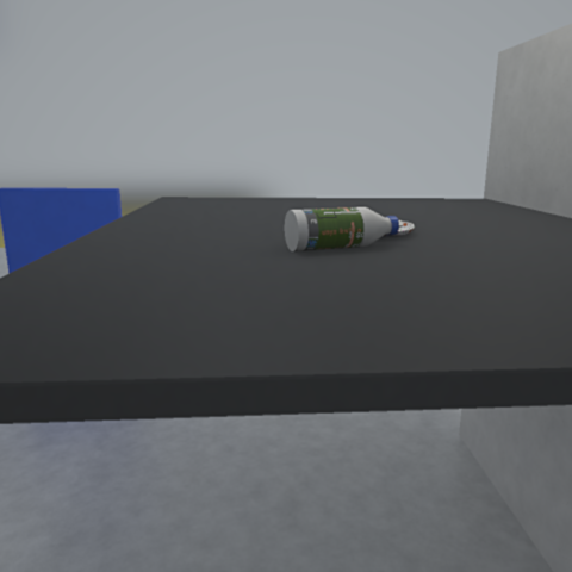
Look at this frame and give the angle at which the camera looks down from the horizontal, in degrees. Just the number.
15
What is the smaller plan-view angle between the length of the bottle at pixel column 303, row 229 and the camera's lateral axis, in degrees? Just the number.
20
